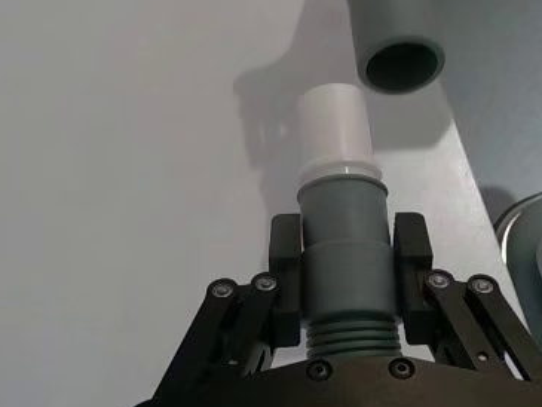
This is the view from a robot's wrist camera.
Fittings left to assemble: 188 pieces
### For this image, is the surface at (213, 31) less than 19cm away from the camera?
no

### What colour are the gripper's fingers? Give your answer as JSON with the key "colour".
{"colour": "black"}

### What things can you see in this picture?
A black gripper, a grey fitting with a ribbed end and a white tip, another grey tube with an open end, and a pale surface.

### How far back from the lens is the point at (395, 33)?
22.2cm

### Could you estimate how far the surface at (452, 85) is from the camera?
113.2cm

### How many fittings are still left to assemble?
188 pieces

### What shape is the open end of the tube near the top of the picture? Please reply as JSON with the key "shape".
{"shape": "round"}

